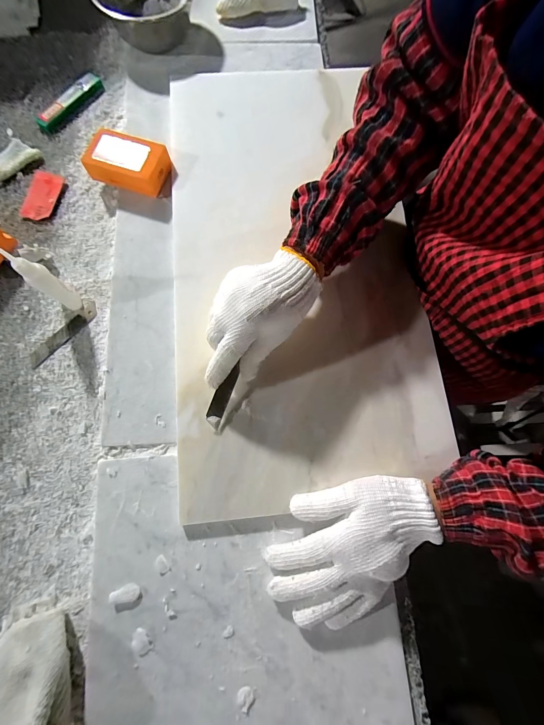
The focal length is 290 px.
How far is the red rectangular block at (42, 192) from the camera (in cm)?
39.7
